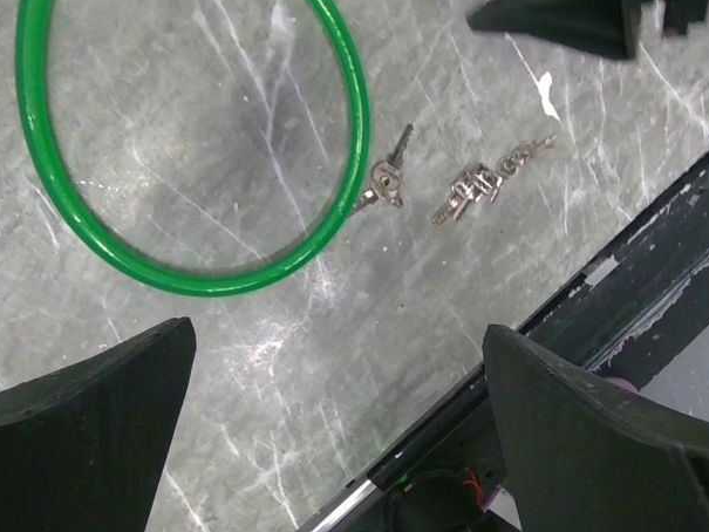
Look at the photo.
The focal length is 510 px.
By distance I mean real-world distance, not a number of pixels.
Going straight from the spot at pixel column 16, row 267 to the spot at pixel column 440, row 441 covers 29.6 cm.
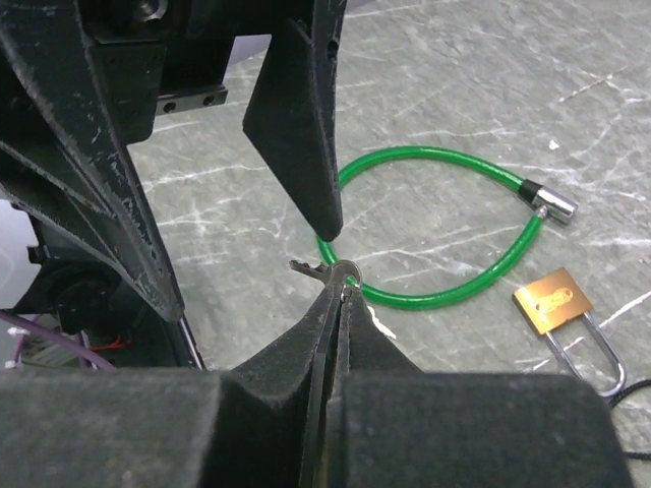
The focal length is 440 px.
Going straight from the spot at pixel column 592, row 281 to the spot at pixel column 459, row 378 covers 44.7 cm.
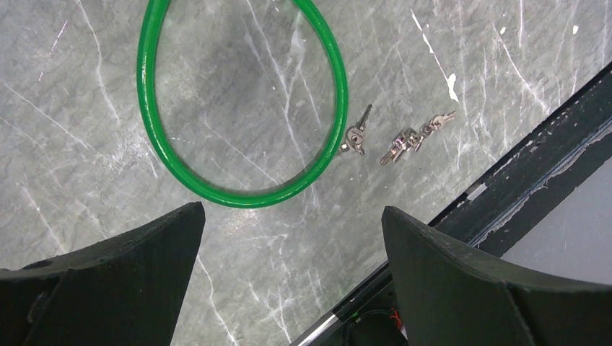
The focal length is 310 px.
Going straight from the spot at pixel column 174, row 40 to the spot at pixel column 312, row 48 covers 12.1 cm.
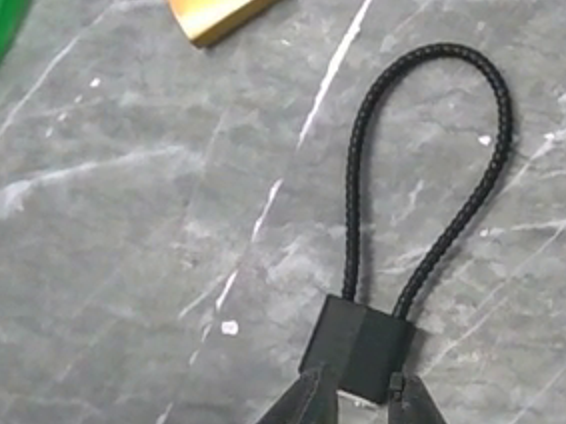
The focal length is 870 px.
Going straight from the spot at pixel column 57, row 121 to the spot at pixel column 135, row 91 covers 3.9 cm.
